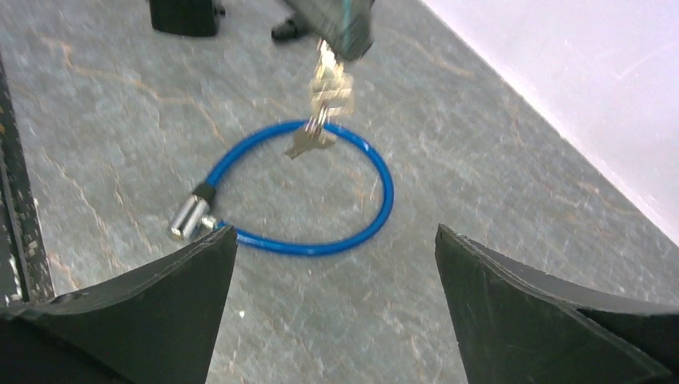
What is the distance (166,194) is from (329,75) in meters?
0.273

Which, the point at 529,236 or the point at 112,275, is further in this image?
the point at 529,236

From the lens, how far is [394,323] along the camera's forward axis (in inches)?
13.01

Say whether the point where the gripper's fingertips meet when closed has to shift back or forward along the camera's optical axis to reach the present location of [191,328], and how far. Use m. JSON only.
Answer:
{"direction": "back", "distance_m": 0.044}

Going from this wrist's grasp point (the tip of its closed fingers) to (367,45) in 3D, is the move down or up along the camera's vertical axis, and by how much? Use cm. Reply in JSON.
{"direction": "up", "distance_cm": 7.5}

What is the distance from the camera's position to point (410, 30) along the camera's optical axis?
645mm

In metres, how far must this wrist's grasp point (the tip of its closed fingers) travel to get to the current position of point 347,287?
0.205

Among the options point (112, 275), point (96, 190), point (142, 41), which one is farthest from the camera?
point (142, 41)

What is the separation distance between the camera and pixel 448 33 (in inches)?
26.61

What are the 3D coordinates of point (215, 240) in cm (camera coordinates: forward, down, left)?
(12.6, 1.7, 4.5)

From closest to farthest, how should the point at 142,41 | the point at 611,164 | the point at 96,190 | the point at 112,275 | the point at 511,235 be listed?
the point at 112,275 → the point at 96,190 → the point at 511,235 → the point at 142,41 → the point at 611,164

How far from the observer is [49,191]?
318 mm

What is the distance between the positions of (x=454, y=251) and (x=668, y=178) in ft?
1.887

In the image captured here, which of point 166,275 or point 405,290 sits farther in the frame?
point 405,290

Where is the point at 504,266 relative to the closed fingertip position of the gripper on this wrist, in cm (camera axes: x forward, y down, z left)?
(-5.3, 0.3, -4.8)

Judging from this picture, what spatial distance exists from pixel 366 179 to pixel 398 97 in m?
0.176

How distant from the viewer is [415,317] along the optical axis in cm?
33.9

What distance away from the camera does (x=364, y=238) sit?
363 millimetres

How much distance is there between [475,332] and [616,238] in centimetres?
49.9

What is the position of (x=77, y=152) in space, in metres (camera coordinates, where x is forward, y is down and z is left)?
(0.347, -0.042, 0.264)

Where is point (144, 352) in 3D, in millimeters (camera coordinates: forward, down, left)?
(80, 37, 45)

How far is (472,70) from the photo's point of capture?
2.039ft

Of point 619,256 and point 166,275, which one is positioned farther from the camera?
point 619,256

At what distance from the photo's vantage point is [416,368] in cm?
31.3

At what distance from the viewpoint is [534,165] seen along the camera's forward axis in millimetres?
516

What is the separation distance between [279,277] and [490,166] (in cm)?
33.8

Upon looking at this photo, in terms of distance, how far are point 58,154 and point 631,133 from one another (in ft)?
2.435
